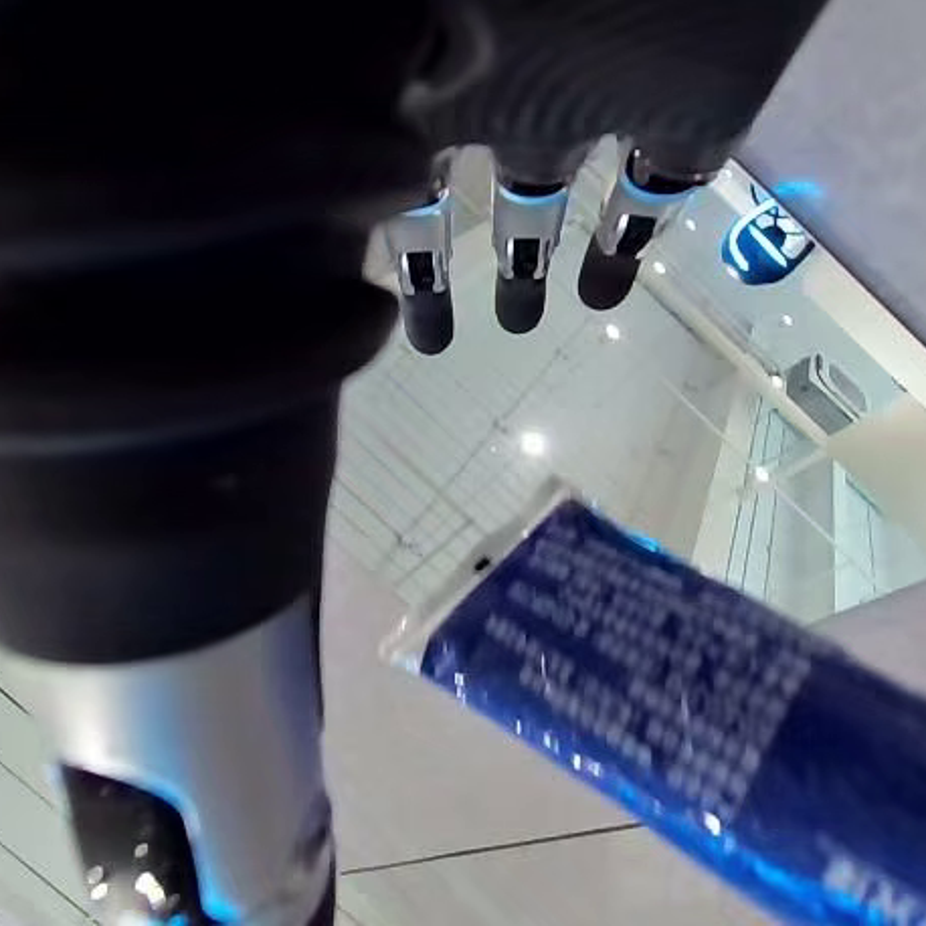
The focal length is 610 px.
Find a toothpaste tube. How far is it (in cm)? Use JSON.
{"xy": [840, 795], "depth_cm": 6.8}
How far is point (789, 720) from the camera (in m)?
0.098
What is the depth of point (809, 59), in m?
0.334
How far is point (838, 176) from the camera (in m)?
0.357
